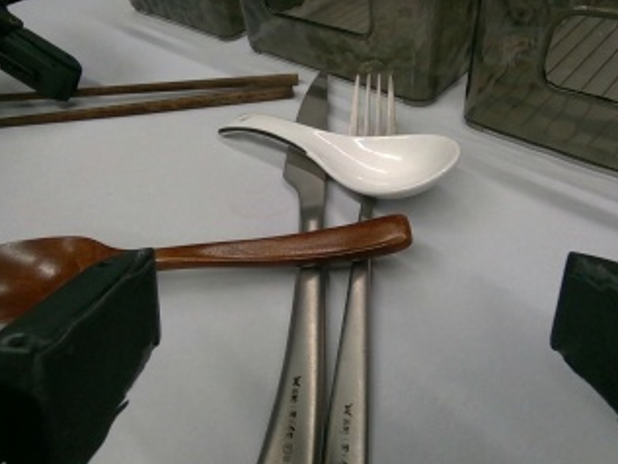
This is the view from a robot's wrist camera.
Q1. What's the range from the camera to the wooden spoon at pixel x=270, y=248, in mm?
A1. 155 millimeters

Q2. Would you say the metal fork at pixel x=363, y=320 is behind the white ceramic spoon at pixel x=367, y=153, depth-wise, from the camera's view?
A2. no

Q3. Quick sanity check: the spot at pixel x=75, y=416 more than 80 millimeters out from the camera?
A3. no

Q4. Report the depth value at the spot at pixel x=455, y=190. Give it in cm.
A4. 18.2 centimeters

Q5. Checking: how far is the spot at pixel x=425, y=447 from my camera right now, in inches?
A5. 4.6 inches

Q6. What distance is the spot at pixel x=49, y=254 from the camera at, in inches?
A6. 6.5 inches

